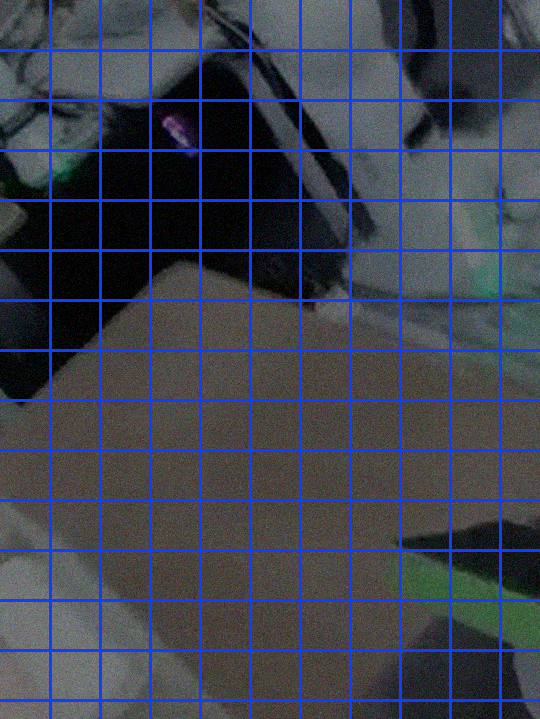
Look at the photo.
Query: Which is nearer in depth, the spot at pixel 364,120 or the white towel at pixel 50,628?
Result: the white towel at pixel 50,628
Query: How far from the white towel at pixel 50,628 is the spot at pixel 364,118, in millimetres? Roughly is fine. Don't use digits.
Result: five hundred seventy-three millimetres
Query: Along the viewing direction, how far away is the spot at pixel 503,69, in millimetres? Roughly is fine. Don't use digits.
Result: one thousand three hundred fifty millimetres
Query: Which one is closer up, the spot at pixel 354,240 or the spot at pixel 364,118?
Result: the spot at pixel 364,118
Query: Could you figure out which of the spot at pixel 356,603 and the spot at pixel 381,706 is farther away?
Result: the spot at pixel 356,603
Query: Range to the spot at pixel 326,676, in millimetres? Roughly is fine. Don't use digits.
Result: six hundred ten millimetres
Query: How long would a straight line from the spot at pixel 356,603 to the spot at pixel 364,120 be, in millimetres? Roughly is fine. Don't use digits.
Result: five hundred two millimetres
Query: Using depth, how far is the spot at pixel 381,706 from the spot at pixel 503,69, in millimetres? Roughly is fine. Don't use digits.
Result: one thousand seventy-nine millimetres
